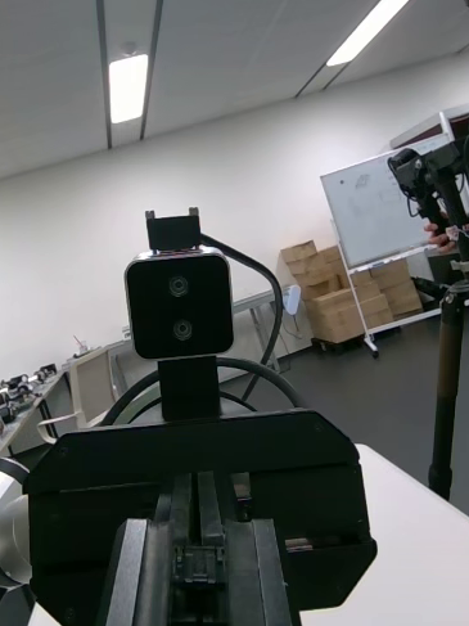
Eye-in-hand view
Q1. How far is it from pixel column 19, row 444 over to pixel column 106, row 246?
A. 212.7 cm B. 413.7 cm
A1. A

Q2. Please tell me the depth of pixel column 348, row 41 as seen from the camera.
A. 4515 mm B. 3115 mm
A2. A

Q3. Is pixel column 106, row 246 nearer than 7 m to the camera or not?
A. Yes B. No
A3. A

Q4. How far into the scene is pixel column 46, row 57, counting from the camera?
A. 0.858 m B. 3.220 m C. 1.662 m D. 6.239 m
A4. B

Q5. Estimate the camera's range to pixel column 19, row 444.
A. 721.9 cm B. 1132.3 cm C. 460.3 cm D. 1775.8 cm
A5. C

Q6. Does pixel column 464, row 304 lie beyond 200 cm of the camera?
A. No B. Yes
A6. A

